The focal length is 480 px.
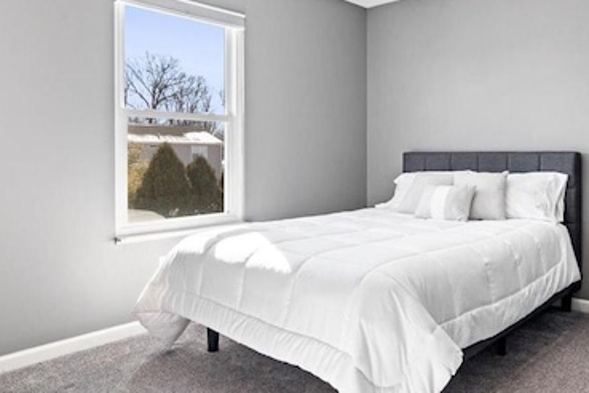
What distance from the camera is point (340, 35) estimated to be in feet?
15.1

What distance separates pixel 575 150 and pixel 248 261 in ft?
8.57

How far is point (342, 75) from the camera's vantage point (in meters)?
4.64

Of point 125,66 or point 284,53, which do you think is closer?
point 125,66

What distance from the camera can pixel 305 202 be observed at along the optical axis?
174 inches

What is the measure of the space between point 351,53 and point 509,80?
1.67m

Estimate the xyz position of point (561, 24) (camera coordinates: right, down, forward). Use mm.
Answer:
(2078, -1337, 3331)

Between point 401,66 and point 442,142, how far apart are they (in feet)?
3.01

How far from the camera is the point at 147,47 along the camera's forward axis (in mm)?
3480

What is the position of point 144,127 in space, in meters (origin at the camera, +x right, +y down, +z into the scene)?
(-1.00, -0.49, 3.48)

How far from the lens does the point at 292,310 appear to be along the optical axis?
2.15 m

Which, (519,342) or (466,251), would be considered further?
(519,342)

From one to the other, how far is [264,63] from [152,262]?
1.78m

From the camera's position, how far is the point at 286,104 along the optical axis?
4.20 meters

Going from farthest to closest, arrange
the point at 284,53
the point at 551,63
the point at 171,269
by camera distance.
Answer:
the point at 284,53 → the point at 551,63 → the point at 171,269

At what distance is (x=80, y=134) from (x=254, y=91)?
1.35 metres

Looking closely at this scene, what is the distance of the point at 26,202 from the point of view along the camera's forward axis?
300 cm

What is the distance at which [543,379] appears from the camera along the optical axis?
2.40m

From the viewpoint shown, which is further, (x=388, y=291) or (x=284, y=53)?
(x=284, y=53)

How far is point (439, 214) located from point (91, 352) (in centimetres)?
234

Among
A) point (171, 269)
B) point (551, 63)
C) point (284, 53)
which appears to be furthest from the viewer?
point (284, 53)

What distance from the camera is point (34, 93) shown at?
2978 mm

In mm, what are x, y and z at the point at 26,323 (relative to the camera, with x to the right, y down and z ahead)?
(-1463, 692, 3056)
